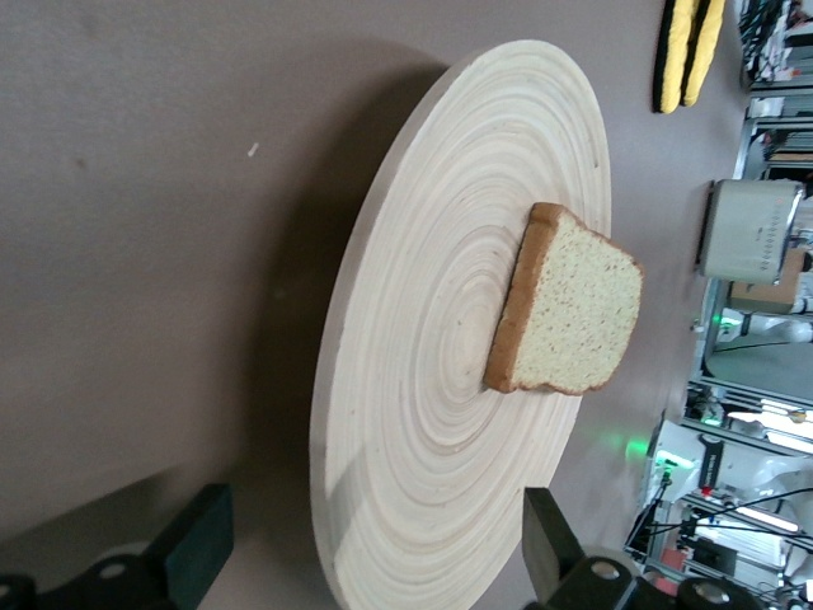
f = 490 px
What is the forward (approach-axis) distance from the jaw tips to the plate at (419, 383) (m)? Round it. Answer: About 0.08 m
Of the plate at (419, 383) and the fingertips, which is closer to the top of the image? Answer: The plate at (419, 383)
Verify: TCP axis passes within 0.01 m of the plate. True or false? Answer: False
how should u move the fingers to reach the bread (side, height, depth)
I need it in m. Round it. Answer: Right by 0.11 m, up by 0.05 m, forward by 0.16 m
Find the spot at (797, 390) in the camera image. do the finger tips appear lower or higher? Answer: Lower
